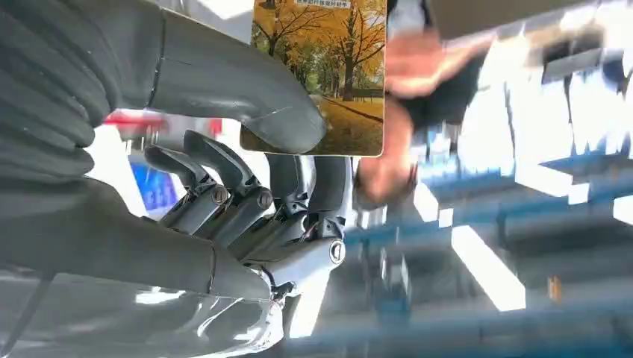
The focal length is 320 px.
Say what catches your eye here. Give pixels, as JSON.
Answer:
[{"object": "card", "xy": [320, 68]}]

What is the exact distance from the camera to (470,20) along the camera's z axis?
0.280 metres

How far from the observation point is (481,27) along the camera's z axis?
10.83 inches
